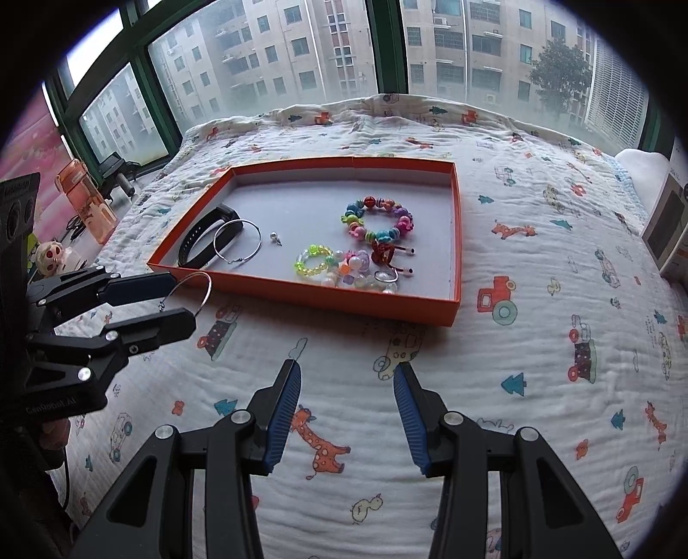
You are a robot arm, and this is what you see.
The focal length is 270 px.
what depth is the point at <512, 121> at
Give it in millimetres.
339mm.
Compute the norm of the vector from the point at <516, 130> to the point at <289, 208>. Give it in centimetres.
43.3cm.
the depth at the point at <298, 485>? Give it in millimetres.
125mm.
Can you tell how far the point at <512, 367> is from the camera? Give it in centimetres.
14.6cm.
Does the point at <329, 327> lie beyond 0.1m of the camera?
Yes.
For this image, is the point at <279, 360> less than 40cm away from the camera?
Yes.
